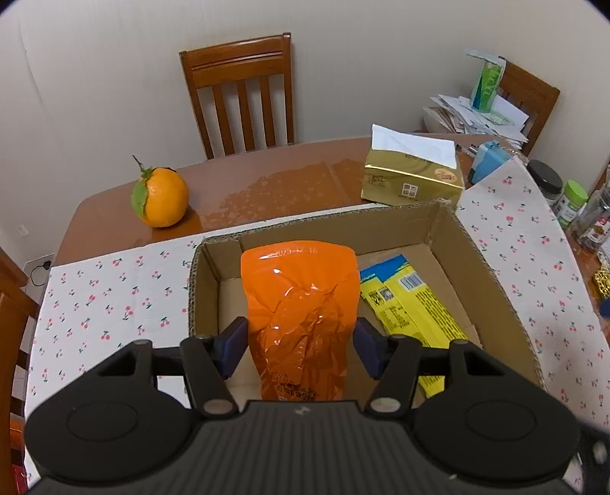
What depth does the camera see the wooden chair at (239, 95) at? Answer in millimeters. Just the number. 891
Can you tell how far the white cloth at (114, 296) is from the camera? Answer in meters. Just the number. 0.294
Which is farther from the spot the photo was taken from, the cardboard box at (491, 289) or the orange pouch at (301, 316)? cardboard box
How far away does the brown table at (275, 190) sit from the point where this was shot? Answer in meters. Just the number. 0.403
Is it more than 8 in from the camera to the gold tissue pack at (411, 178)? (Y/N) Y.
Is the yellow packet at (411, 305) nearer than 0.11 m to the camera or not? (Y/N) N.
